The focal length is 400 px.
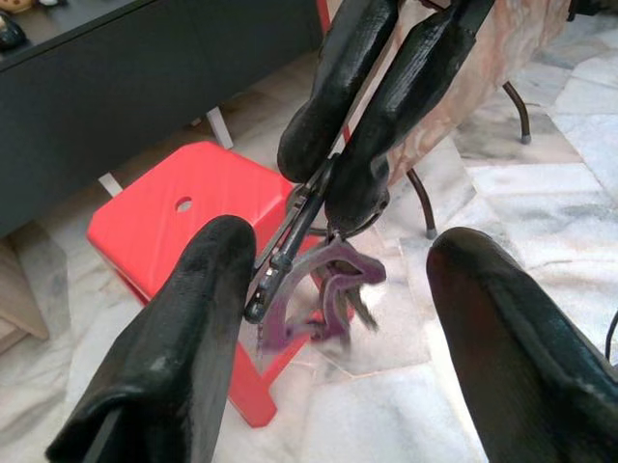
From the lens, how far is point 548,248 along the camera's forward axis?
0.941m

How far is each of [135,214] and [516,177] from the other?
0.984 metres

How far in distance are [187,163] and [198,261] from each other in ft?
2.133

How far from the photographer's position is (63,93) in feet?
2.968

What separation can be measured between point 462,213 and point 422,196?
16.6cm

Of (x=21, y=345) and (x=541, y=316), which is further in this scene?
(x=21, y=345)

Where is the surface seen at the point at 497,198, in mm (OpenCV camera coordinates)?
(502, -94, 1062)

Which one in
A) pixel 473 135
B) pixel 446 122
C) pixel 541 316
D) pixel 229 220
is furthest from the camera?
pixel 473 135

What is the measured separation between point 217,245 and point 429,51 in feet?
0.247

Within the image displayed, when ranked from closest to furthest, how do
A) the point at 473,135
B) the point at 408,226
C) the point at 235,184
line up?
the point at 235,184 < the point at 408,226 < the point at 473,135

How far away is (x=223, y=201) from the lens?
599mm

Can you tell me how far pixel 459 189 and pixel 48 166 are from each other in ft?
3.514

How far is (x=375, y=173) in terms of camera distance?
0.117m

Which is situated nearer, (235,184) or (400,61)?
(400,61)

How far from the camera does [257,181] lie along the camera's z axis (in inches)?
24.12

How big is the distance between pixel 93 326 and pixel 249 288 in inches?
44.53

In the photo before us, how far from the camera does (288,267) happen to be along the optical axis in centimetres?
10.9

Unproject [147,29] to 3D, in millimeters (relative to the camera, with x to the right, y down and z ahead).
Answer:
(-403, -497, 948)

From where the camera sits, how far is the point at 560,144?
3.765 ft

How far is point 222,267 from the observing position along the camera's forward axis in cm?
7.8

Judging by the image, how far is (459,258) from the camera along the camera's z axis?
8.8 centimetres

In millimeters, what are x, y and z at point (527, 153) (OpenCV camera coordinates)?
(630, -233, 1145)

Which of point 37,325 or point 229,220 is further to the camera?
point 37,325
